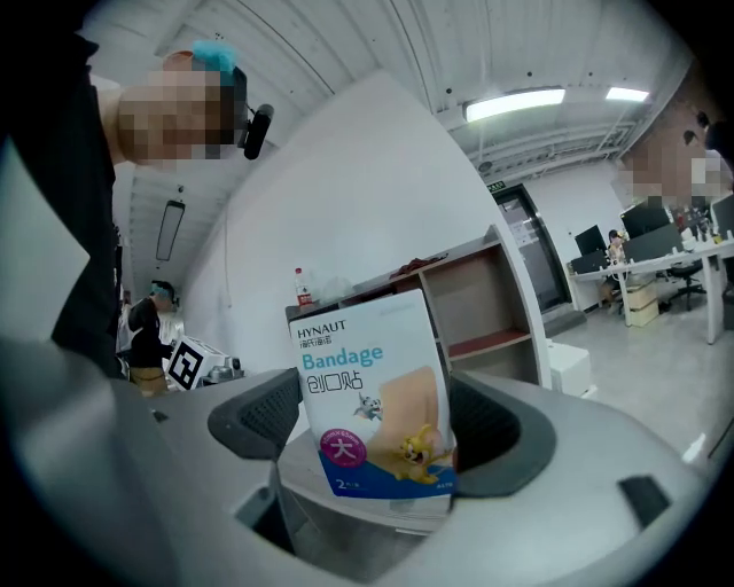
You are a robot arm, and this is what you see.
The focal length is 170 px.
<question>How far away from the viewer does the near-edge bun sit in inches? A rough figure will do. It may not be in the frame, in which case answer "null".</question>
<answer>null</answer>
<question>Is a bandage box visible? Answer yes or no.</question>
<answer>yes</answer>
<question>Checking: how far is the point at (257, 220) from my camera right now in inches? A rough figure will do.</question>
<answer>47 inches</answer>
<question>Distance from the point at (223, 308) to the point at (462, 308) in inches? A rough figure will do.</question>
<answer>82 inches</answer>
